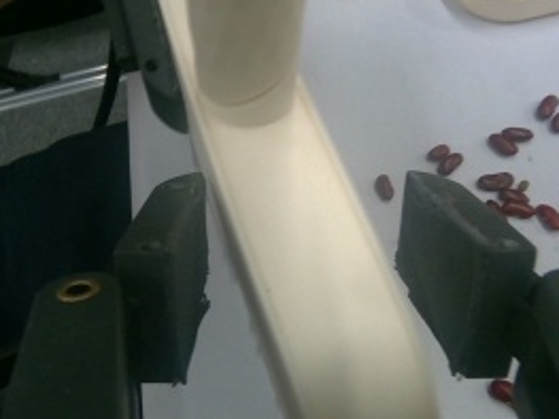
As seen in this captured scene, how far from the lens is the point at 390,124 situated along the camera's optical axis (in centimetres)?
26.5

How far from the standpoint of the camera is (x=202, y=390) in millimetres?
198

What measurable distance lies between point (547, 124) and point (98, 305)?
26.0 centimetres

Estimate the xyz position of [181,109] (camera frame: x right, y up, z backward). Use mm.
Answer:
(-24, 24, -112)

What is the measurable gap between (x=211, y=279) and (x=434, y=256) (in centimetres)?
15.7

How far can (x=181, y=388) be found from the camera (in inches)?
7.86

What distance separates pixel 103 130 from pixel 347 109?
0.714 feet

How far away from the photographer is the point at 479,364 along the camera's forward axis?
7.6 cm

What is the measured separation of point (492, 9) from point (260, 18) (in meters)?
0.258

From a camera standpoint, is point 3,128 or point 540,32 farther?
point 3,128

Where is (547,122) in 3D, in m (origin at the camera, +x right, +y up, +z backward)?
(0.146, 0.048, -0.253)

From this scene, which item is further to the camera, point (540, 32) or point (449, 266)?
point (540, 32)

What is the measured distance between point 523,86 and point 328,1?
0.145 meters

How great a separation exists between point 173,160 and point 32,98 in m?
1.234

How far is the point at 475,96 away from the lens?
268 millimetres

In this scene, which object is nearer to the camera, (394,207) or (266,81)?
(266,81)

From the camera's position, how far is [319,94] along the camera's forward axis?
283mm

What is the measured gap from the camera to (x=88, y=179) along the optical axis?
35.8 cm

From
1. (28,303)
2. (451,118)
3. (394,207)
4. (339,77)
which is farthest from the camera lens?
(28,303)

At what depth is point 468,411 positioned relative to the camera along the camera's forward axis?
0.183 meters

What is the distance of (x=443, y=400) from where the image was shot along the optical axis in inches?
7.33

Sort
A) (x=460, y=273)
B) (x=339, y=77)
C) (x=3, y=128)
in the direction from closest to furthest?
(x=460, y=273) < (x=339, y=77) < (x=3, y=128)

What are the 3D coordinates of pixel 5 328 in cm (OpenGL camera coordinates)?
(-18.1, -7.9, -30.0)
